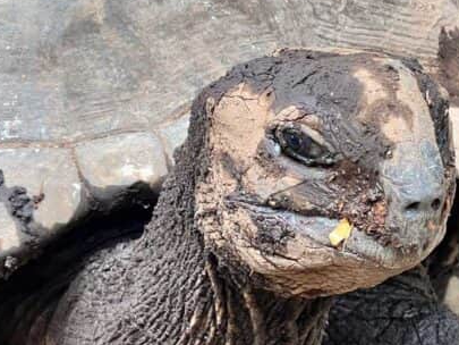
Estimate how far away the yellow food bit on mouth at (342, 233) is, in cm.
200.6
